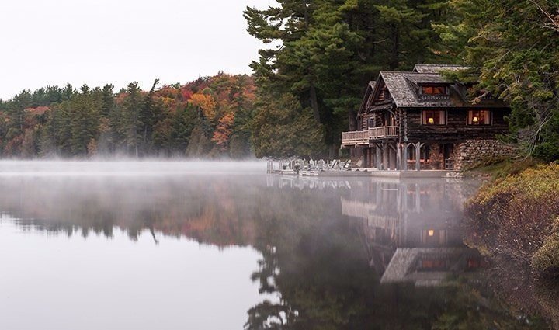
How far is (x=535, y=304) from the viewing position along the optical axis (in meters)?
10.6

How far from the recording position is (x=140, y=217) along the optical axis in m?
23.9

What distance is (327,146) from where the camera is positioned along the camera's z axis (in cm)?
7756

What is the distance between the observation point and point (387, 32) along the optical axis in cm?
7412

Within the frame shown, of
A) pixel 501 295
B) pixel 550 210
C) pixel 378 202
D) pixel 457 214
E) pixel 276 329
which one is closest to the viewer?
pixel 276 329

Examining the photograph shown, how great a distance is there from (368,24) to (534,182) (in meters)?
58.2

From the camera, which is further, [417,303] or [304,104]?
[304,104]

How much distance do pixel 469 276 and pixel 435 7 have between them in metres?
60.8

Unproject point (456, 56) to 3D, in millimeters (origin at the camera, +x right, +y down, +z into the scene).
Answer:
(18467, -11365, 71312)

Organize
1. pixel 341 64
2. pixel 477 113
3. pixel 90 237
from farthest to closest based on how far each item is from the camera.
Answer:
pixel 341 64
pixel 477 113
pixel 90 237

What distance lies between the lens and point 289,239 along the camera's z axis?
18.0m

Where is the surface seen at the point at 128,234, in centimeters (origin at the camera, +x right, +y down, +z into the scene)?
(-423, 196, 1911)

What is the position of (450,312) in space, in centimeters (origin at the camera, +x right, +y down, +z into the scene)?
(258, 222, 1027)

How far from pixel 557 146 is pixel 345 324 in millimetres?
16140

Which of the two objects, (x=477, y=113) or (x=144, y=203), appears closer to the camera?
(x=144, y=203)

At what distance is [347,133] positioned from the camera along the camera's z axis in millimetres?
66625

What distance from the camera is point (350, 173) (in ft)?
191

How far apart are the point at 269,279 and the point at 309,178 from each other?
44.1 meters

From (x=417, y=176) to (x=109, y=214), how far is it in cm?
3270

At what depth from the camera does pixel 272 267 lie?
13820mm

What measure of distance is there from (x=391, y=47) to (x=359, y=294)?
65810 millimetres

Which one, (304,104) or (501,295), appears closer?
(501,295)

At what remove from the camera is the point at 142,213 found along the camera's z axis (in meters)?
25.3
